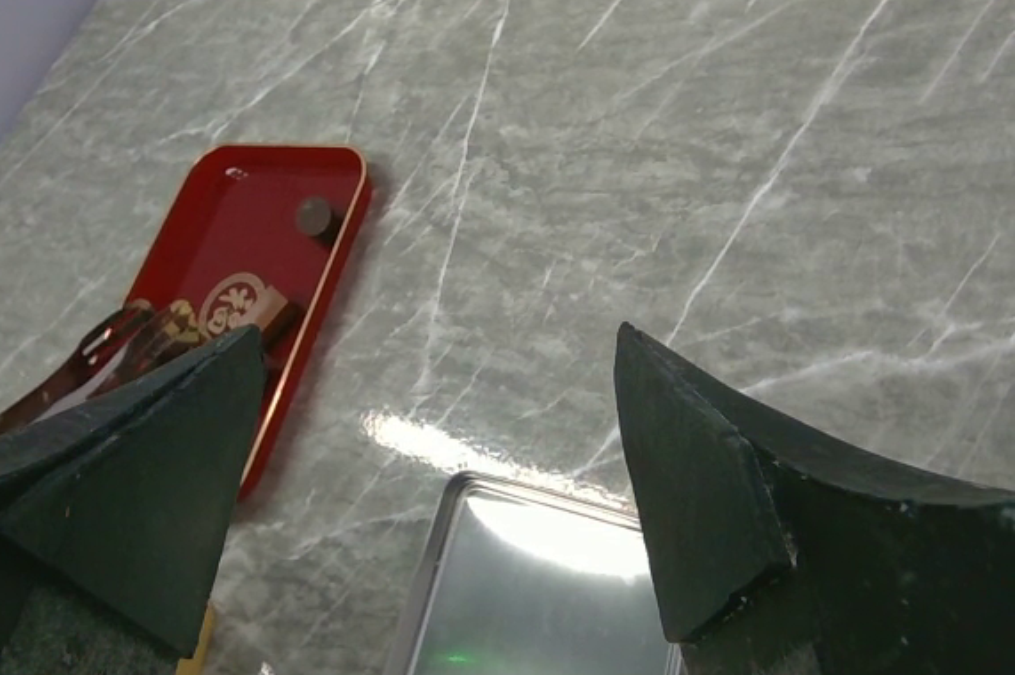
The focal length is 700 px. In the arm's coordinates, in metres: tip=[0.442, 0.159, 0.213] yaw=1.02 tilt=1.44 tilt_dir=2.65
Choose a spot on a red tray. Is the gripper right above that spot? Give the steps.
Red tray: at (226, 238)
Going straight down, the gripper lands at: (640, 516)
Error right in the image ≈ -0.267 m
Error up in the image ≈ 0.209 m
Image right, in the arm's axes = (cos(yaw), sin(yaw)) = (cos(1.02), sin(1.02)) = (0.523, 0.852)
Image up, in the arm's axes = (-sin(yaw), cos(yaw)) = (-0.852, 0.523)
Move = error right · image right + error up · image up = -0.267 · (0.523, 0.852) + 0.209 · (-0.852, 0.523) = (-0.318, -0.118) m
New position = tip + move = (0.442, 0.159) + (-0.318, -0.118) = (0.124, 0.041) m
Distance to move = √((-0.318)² + (-0.118)²) = 0.339 m
Lined up (within 0.02 m)? 0.339 ≥ 0.02, so no
